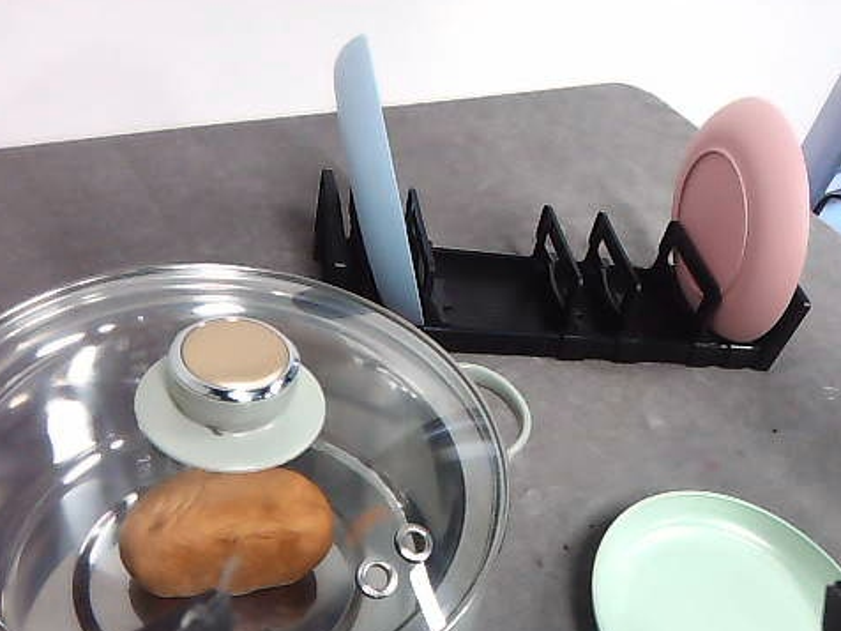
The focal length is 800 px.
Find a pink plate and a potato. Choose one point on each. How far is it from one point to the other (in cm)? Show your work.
Pink plate: at (741, 204), depth ≈ 63.0 cm
Potato: at (265, 522), depth ≈ 37.0 cm
Offset across the image ≈ 35.6 cm
Depth offset = 63.0 - 37.0 = 26.0 cm
Distance = √(offset across the image² + depth offset²) = √(35.6² + 26.0²) = 44.1 cm
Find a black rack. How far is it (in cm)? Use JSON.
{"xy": [541, 304], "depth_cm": 70.5}
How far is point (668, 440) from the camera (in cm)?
64.4
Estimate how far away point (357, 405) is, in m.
0.449
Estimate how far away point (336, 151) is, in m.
0.801
